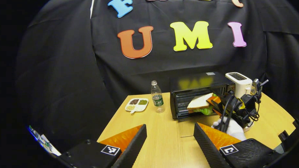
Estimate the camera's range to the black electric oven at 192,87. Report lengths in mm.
About 437 millimeters.
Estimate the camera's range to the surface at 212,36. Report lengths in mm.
About 702 millimeters.
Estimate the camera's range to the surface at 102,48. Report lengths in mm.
About 837 millimeters.
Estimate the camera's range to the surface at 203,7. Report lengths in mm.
About 610 millimeters.
